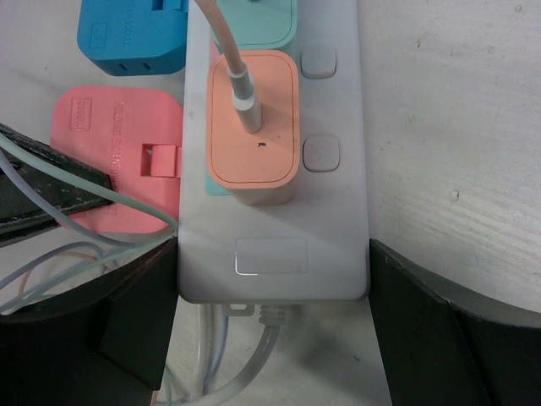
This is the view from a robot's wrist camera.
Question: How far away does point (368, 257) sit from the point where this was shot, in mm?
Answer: 130

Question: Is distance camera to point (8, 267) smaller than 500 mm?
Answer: yes

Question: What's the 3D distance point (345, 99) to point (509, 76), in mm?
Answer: 73

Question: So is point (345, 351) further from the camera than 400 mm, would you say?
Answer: no

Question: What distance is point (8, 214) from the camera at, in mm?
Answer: 128

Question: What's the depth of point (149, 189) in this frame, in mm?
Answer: 145

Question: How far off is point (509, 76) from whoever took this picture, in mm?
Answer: 141

